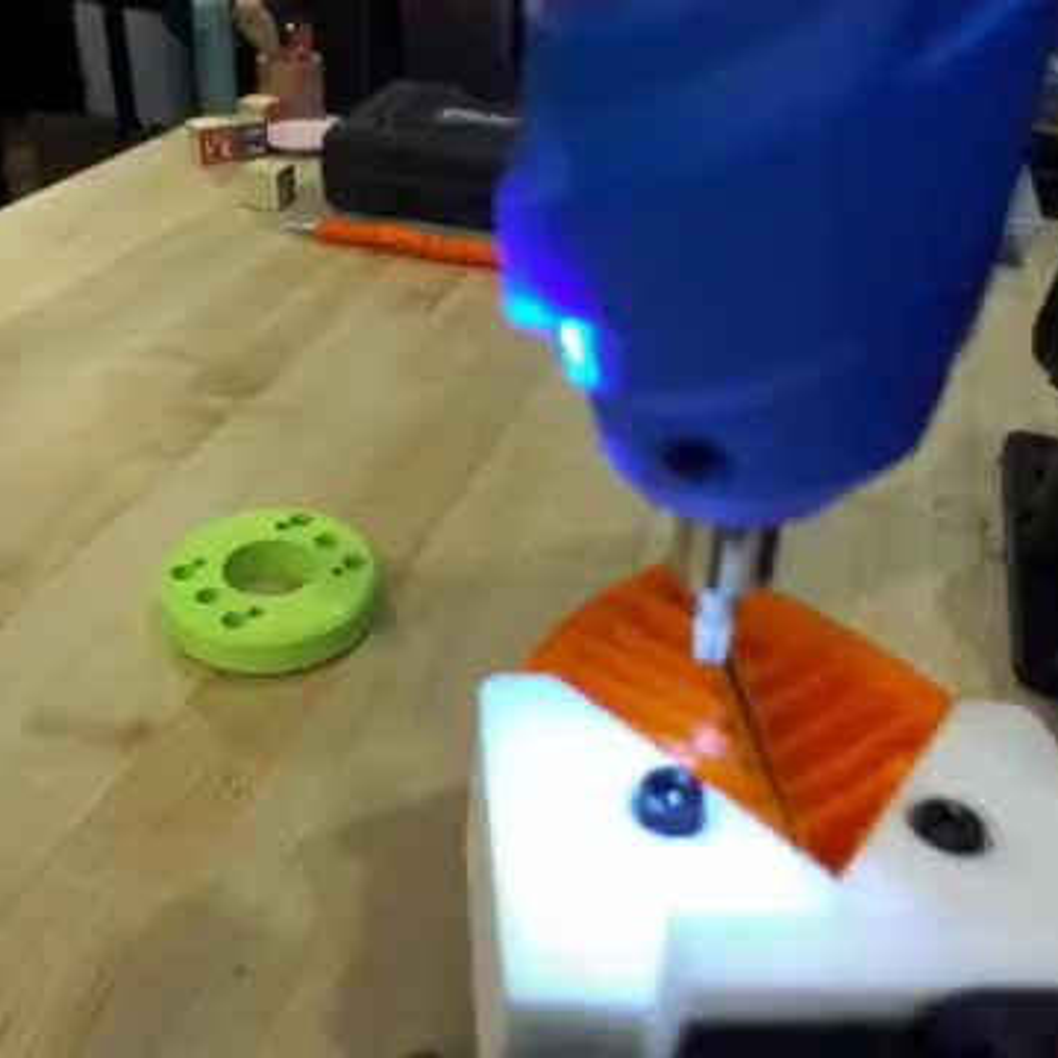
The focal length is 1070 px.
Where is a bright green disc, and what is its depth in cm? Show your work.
Position in the image: (271, 574)
Edge pixels: (157, 590), (377, 590)
Size in pixels = 377 - 157 = 220 px
True size ~ 8.7 cm
Depth = focal length * true size / size in pixels = 1070 * 8.7 / 220 = 42.3 cm
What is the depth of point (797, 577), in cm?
47.1
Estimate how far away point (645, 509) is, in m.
0.51
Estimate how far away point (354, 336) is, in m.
0.65
